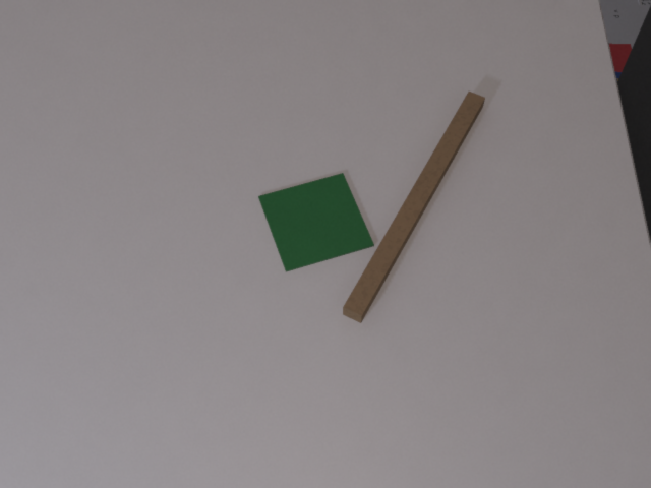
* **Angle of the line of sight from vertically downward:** 31 degrees
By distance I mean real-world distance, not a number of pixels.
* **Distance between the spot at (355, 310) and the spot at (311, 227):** 7 cm
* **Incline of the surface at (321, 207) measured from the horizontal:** 0 degrees
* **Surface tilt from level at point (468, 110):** 0 degrees
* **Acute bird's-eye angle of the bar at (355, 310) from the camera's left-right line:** 62 degrees
